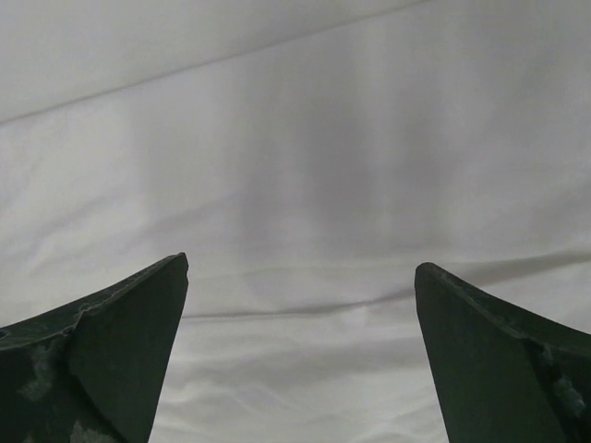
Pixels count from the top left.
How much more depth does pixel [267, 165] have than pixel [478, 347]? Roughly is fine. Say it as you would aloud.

eleven centimetres

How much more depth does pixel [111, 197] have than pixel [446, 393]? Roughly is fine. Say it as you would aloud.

twelve centimetres

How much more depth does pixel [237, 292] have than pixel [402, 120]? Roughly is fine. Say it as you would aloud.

four centimetres

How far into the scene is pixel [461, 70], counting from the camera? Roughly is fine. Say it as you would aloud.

seventeen centimetres

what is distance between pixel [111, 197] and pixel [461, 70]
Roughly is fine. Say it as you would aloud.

twenty centimetres

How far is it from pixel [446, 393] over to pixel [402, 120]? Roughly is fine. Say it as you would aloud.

twelve centimetres

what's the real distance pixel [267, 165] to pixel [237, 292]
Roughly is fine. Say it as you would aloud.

seven centimetres

